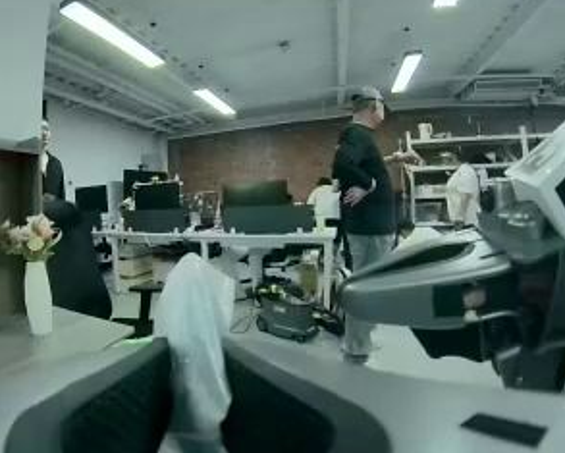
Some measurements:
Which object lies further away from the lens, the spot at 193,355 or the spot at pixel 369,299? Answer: That would be the spot at pixel 369,299.
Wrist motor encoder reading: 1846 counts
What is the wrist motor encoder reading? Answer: 1846 counts
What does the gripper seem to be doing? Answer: Holding a clear plastic bag
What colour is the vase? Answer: White
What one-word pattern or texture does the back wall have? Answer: Brick
